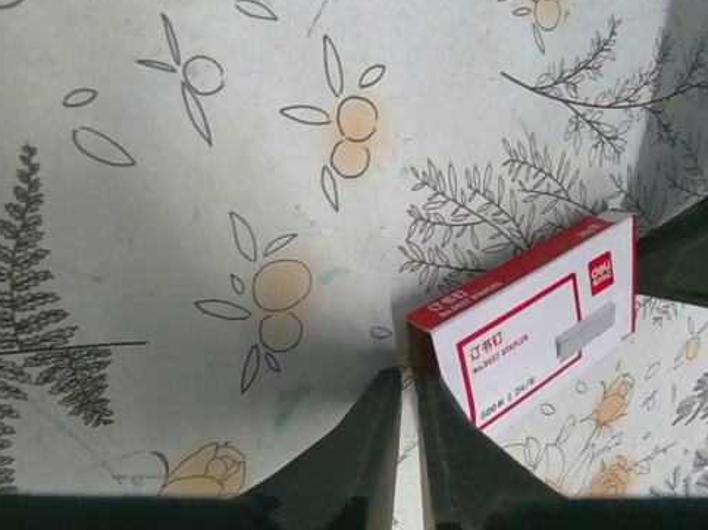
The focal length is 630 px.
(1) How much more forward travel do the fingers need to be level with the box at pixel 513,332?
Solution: 12mm more.
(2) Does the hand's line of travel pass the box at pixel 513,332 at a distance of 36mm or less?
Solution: Yes
